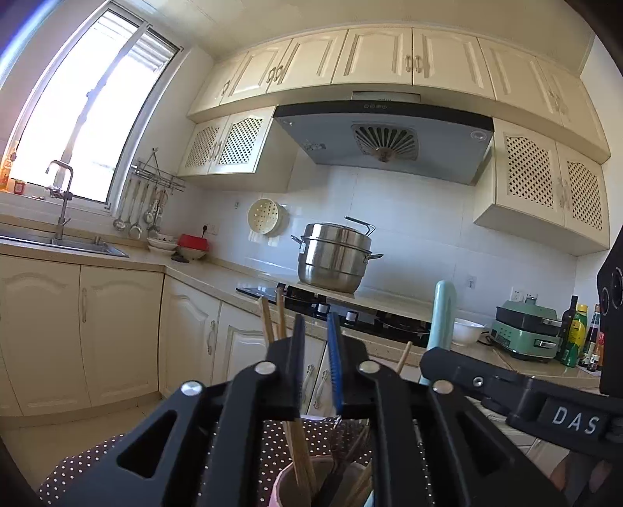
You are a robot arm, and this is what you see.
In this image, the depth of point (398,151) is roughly 966 millimetres.
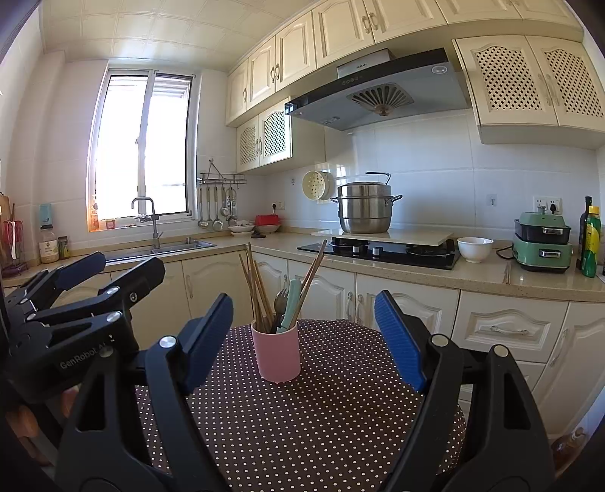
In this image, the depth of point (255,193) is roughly 2099 millimetres.
